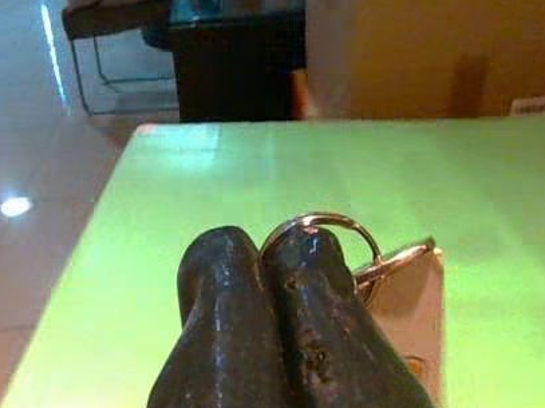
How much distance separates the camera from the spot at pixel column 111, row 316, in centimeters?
36.8 centimeters
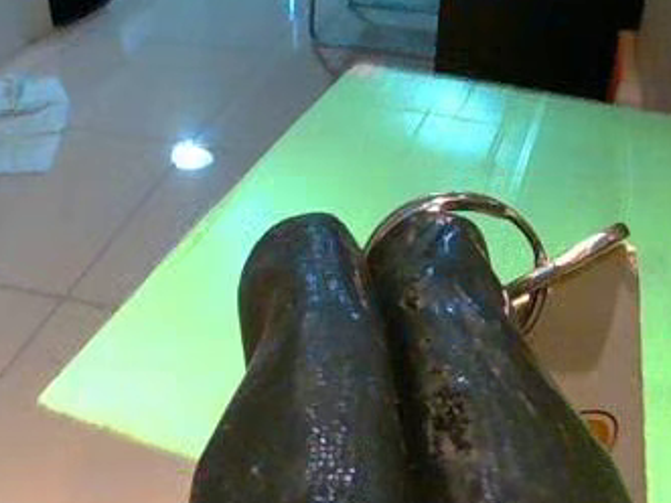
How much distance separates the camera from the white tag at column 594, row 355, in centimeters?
11.7 centimeters
